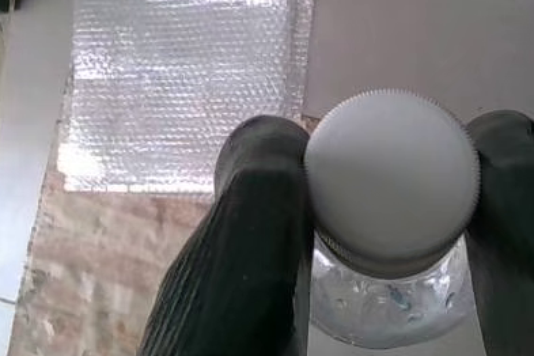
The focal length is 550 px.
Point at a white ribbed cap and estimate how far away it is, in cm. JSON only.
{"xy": [390, 162], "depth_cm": 7.9}
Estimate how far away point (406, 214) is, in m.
0.077
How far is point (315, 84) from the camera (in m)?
0.669
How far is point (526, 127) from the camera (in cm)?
8.7
